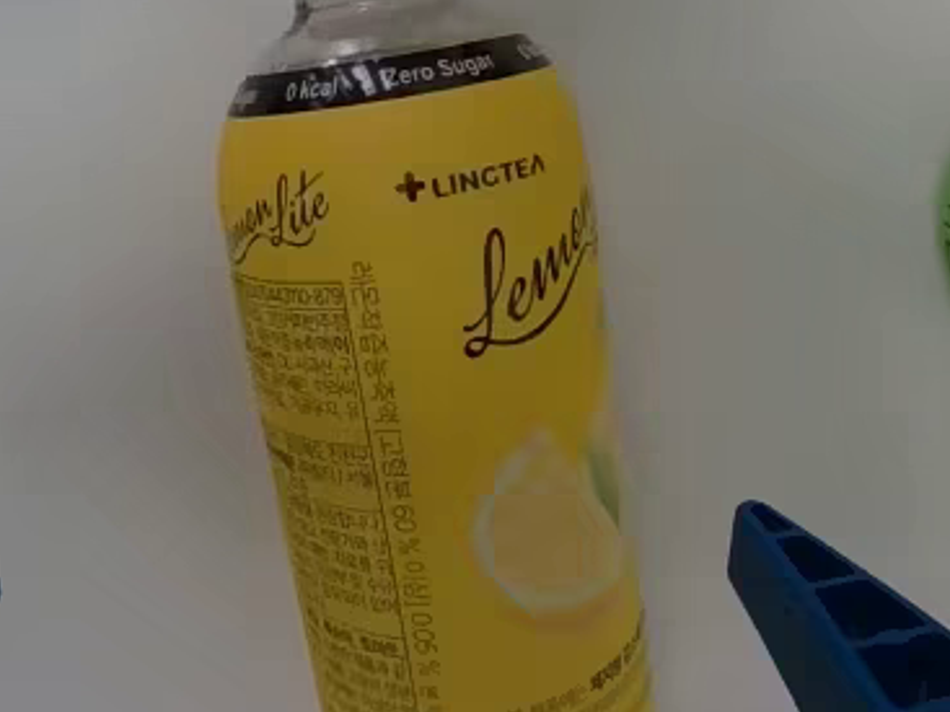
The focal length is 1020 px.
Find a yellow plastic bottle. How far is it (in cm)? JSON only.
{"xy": [438, 503], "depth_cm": 15.6}
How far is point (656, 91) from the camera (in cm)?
21.2
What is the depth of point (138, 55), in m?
0.20
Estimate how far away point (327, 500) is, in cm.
16.4
